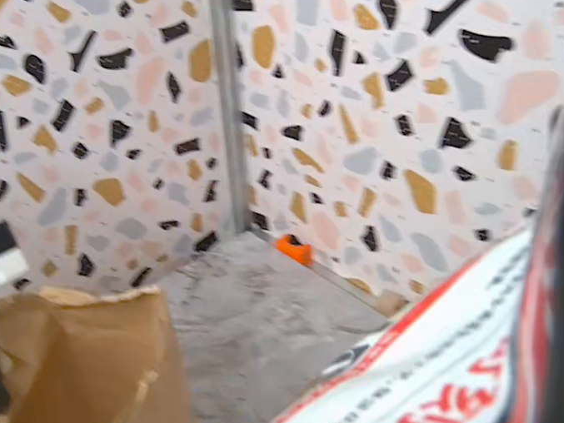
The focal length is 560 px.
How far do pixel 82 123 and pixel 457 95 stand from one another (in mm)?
513

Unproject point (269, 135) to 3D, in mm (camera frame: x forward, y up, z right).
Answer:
(950, 118, -30)

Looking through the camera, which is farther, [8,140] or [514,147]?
[8,140]

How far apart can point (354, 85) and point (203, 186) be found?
341 mm

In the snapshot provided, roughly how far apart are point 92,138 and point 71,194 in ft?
0.291

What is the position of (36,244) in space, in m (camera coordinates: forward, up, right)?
(0.819, -0.048, -0.387)

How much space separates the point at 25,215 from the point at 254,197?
41.8 centimetres

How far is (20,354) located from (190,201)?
581 millimetres

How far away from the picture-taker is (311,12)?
79.3cm

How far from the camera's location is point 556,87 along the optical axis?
2.027 feet

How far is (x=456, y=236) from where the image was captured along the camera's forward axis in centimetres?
76.7

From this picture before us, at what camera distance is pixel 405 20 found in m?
0.704

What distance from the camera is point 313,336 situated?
0.823 metres

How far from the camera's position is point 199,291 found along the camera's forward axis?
0.909m

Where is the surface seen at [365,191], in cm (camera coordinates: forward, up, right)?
(85.1, 2.5, 11.1)

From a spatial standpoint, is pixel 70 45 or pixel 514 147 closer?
pixel 514 147

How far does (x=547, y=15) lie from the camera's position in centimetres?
59.9

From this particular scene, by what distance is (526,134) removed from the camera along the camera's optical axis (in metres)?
0.657

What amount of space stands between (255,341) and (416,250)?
256 mm

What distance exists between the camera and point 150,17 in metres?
0.836
